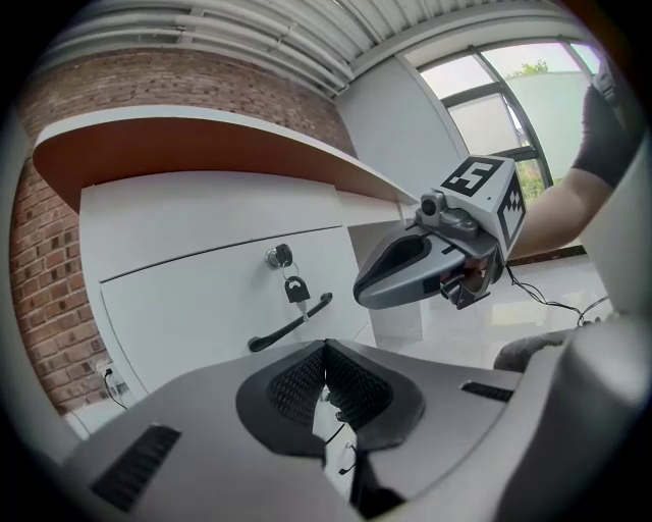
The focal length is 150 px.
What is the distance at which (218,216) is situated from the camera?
0.422ft

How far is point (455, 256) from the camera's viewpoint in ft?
0.351

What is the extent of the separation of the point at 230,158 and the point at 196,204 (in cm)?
5.5

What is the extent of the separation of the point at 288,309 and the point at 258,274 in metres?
0.053

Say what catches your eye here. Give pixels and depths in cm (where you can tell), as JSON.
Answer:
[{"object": "handle", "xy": [290, 323]}, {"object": "hanging key", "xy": [296, 291], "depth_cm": 14.7}]

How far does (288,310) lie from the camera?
0.168m

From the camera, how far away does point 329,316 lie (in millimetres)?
215

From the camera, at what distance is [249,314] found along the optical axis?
137 millimetres

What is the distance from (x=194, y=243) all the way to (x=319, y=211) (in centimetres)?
17.3

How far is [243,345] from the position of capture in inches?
4.98

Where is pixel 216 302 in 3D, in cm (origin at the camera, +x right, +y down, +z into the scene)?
(-9.6, 3.6, 11.7)

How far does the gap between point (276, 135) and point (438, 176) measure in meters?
1.835

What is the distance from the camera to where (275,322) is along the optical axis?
0.154 metres

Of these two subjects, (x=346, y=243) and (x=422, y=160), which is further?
(x=422, y=160)

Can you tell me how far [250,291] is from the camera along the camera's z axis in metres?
0.141

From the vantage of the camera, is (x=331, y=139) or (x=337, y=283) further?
(x=331, y=139)

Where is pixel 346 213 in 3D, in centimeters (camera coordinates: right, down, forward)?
(4.5, -10.3, 31.6)

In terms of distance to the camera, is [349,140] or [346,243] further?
[349,140]
